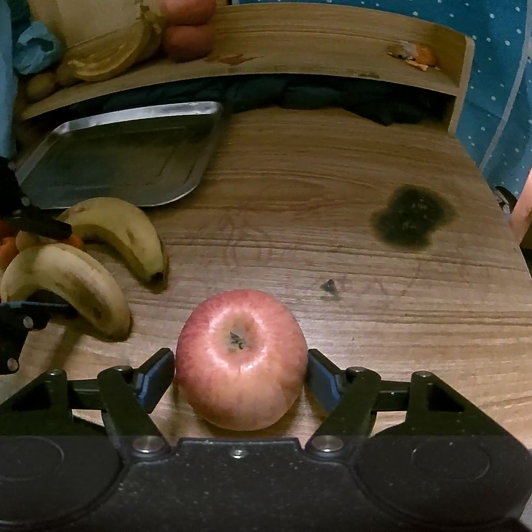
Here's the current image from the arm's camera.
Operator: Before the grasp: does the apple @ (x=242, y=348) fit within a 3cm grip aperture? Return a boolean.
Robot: False
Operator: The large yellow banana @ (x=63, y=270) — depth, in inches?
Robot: 6.7in.
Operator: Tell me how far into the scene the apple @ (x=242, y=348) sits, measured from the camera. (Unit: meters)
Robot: 0.110m.
